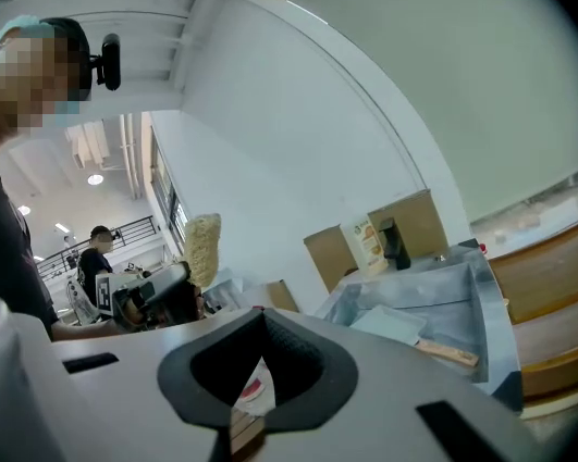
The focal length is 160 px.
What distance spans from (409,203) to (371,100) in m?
0.388

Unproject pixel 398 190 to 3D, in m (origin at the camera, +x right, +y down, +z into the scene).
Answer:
(0.409, -0.147, 0.554)

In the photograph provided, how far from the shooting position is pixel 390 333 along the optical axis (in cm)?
42.5

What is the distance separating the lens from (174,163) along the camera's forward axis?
1.851 meters

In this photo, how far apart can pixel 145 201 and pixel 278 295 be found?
6917mm

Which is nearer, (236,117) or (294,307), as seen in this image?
(236,117)

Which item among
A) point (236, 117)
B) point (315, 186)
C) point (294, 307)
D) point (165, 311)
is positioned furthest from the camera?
point (294, 307)

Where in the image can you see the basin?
[469, 279]

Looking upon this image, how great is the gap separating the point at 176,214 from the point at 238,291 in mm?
3709

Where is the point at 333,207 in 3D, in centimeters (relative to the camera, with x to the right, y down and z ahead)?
(20.6, -11.0, 74.9)

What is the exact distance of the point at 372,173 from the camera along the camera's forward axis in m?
0.592

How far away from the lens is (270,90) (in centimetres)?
70.2

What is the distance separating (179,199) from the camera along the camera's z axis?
7.095 ft

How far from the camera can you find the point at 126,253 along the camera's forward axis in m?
3.873

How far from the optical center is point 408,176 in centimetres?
51.5

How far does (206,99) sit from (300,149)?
102.8 cm

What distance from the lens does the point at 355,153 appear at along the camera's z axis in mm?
604

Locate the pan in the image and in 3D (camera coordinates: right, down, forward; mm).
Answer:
[391, 325], at (336, 299, 452)

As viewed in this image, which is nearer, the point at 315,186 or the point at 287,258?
the point at 315,186
